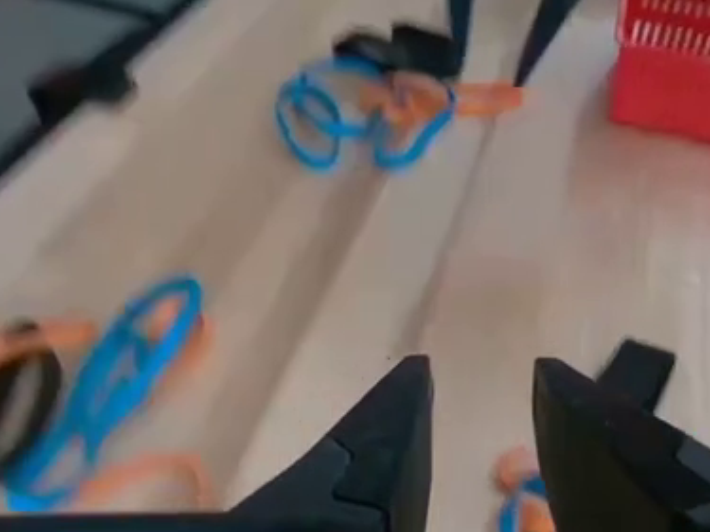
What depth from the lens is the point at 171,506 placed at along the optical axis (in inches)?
8.77

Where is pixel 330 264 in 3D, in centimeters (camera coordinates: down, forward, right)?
(-0.1, 29.4, -1.1)

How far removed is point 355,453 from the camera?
2.76 inches

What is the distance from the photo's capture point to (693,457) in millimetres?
67

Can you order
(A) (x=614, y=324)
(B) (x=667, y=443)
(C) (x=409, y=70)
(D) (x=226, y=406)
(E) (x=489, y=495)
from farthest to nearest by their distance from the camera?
(C) (x=409, y=70), (A) (x=614, y=324), (D) (x=226, y=406), (E) (x=489, y=495), (B) (x=667, y=443)

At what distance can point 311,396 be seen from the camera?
0.249m

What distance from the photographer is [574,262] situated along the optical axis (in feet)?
0.959

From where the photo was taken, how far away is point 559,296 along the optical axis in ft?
0.917

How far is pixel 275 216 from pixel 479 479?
16.3 centimetres

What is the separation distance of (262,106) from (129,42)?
0.355 ft

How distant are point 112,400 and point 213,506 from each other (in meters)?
0.055

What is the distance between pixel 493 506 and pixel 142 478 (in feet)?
0.418

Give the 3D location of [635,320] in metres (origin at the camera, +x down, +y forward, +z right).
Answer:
(0.025, 0.269, 0.128)

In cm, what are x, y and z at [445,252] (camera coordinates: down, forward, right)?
(-0.6, 29.8, 4.5)

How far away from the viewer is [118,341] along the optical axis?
0.263 meters

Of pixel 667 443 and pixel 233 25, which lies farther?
pixel 233 25

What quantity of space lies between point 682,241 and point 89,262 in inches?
11.41

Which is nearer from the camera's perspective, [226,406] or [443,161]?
[226,406]

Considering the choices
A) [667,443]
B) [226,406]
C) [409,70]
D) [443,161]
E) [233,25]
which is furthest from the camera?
[233,25]

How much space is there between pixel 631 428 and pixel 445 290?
0.208 m

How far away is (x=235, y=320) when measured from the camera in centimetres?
27.4

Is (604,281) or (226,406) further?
(604,281)

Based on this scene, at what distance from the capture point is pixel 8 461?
0.228 meters
